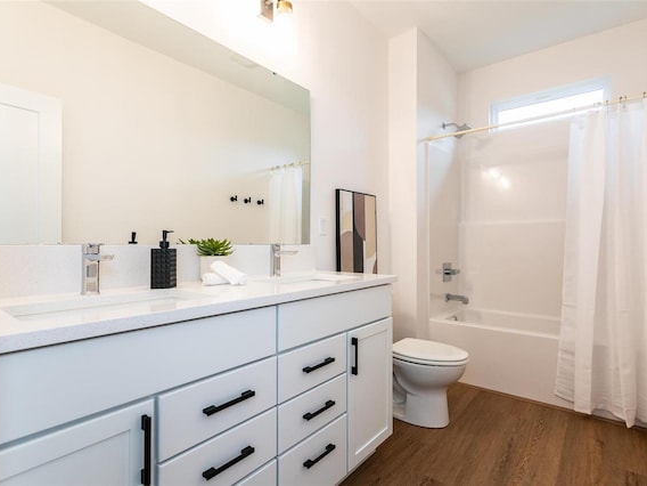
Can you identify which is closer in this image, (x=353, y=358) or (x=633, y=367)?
(x=353, y=358)

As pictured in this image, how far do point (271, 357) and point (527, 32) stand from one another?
300cm

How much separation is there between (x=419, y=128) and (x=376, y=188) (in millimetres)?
576

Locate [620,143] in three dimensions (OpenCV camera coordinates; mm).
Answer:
(1789, -601, 2029)

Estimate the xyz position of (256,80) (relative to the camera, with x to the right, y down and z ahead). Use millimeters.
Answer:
(-319, -786, 1706)

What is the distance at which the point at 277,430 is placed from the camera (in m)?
1.10

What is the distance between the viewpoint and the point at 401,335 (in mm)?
2590

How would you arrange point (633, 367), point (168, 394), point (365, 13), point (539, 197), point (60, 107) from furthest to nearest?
point (539, 197) > point (365, 13) > point (633, 367) > point (60, 107) > point (168, 394)

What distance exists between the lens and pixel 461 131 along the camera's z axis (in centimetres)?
286

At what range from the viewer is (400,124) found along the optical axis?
263cm

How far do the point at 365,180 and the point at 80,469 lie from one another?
2.06 m

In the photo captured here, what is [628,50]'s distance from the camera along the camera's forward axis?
248 centimetres

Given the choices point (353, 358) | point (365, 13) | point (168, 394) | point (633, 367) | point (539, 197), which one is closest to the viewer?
point (168, 394)

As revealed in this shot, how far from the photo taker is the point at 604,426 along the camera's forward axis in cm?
195

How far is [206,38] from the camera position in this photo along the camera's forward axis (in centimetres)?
149

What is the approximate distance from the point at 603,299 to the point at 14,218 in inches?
111

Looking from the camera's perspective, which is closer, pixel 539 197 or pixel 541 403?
pixel 541 403

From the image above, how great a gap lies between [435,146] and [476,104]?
84 cm

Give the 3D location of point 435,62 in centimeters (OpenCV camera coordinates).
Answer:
(93, -148, 283)

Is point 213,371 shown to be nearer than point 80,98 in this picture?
Yes

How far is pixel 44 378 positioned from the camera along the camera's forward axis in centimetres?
66

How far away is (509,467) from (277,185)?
1.76 m

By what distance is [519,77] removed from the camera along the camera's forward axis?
2.96 m
